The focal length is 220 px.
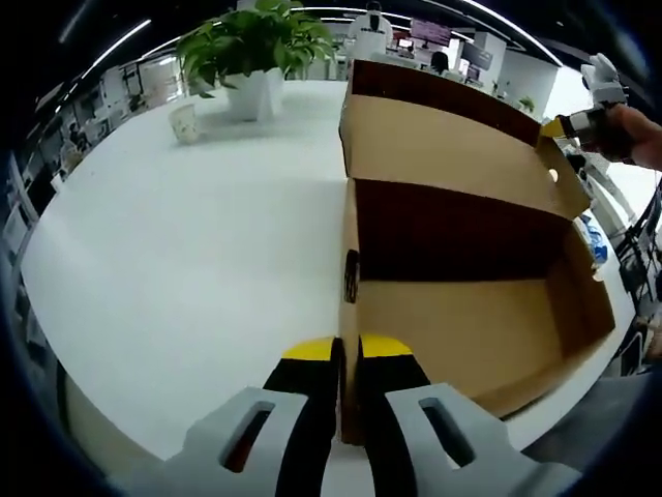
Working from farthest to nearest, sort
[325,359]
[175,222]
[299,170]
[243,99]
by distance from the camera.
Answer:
[243,99]
[299,170]
[175,222]
[325,359]

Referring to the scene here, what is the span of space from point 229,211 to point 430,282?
0.241 m

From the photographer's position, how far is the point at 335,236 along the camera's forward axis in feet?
0.755

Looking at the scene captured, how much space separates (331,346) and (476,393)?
0.145 meters

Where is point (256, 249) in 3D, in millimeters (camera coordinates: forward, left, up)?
(213, 86, -9)

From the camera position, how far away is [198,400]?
114mm

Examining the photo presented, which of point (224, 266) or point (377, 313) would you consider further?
point (224, 266)

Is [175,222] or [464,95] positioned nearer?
[464,95]

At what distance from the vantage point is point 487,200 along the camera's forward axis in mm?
149

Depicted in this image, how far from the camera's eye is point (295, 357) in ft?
0.276

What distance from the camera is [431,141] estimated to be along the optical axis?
166 millimetres

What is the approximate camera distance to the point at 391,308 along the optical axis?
17.7 cm

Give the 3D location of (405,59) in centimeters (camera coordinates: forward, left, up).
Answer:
(141.3, -59.2, 162.9)

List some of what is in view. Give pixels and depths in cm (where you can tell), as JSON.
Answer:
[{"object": "brown cardboard shoe box", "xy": [485, 330], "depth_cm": 16.0}, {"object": "potted plant", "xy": [248, 52]}, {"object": "small cup", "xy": [187, 122], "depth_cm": 34.2}, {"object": "white table", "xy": [187, 268], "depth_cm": 18.9}]

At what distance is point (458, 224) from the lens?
0.163 metres

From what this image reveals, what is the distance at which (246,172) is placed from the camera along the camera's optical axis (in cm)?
29.8

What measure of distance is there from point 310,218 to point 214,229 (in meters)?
0.115

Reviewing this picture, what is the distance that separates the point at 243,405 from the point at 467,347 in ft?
0.583
